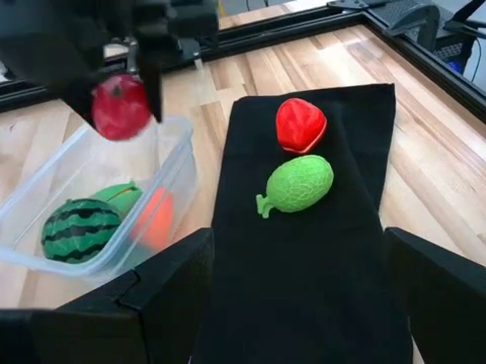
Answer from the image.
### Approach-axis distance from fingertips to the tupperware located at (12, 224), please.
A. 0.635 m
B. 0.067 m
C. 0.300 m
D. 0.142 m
D.

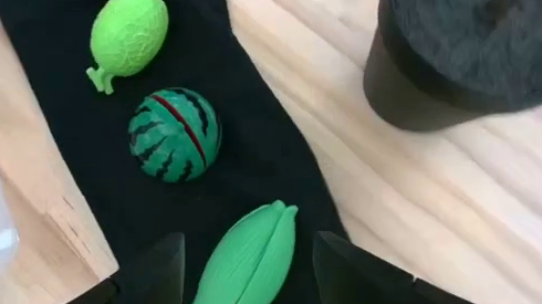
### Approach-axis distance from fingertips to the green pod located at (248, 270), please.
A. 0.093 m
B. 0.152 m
A.

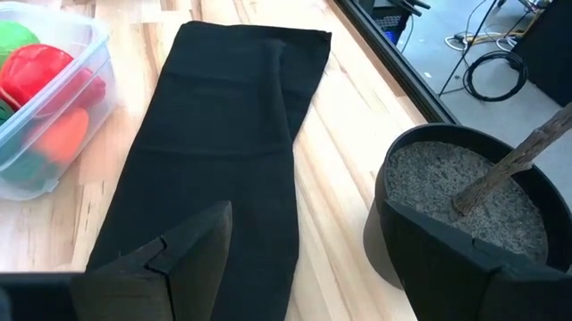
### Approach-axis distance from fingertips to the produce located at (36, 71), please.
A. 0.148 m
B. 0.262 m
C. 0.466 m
A.

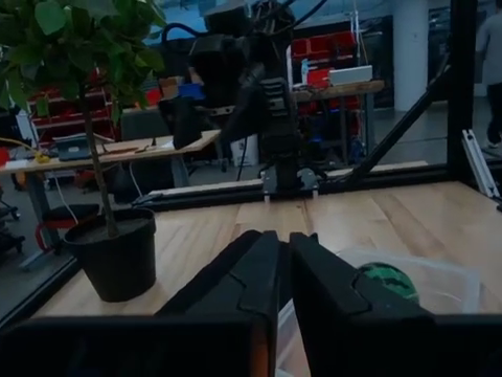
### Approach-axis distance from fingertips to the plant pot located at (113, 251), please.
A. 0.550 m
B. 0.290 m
B.

